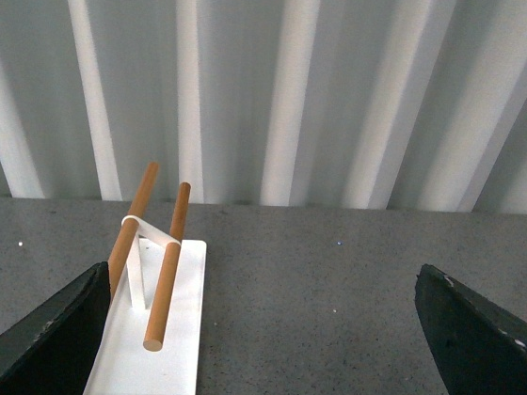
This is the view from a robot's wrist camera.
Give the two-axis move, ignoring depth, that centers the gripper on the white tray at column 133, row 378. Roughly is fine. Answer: Left: 10 cm, down: 27 cm
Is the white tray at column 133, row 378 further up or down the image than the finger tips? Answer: Down
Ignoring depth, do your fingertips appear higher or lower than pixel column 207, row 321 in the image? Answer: Higher
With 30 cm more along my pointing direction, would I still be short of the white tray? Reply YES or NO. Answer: NO
